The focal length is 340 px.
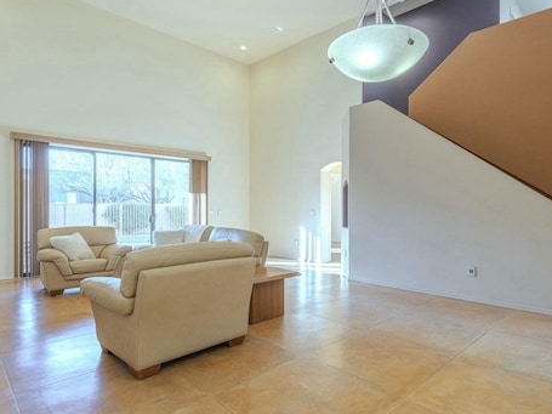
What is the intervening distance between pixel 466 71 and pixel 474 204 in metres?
2.66

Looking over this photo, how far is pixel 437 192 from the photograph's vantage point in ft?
15.8

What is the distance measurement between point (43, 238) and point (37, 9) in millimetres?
4252

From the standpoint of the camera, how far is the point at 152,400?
223 centimetres

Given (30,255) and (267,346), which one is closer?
(267,346)

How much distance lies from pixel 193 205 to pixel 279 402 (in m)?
6.84

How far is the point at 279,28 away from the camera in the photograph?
7861 mm

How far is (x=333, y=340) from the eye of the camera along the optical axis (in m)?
3.23

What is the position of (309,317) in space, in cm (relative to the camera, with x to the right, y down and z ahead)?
(40, 128, 396)

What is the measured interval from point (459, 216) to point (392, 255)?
117cm

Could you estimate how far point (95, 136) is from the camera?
7.02m

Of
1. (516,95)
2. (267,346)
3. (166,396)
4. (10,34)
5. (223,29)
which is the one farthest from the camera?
(223,29)

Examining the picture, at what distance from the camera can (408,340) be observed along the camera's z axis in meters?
3.20

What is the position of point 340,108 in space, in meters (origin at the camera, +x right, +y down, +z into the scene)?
(1.45, -2.19, 7.62)

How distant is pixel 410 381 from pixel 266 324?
1.68 metres

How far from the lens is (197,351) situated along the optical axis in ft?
9.48

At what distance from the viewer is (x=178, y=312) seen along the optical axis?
261cm

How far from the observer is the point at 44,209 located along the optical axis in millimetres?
6411

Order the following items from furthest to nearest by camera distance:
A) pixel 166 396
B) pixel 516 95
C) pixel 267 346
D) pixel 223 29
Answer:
pixel 223 29
pixel 516 95
pixel 267 346
pixel 166 396

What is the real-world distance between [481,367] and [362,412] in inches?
48.5

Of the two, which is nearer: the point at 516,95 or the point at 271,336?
the point at 271,336

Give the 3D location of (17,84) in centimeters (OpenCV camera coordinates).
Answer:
(-448, -213, 620)

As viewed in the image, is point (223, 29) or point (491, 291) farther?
point (223, 29)
